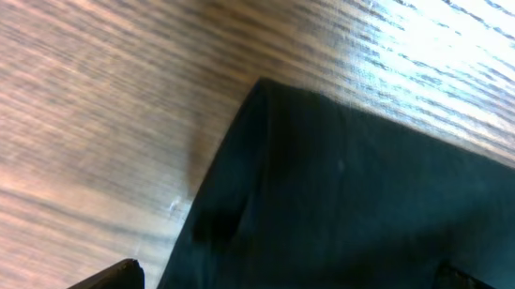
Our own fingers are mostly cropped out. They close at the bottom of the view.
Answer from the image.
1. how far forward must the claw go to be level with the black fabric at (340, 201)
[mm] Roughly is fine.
25
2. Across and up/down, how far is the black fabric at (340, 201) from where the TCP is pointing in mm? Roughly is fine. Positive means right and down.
+19, -12
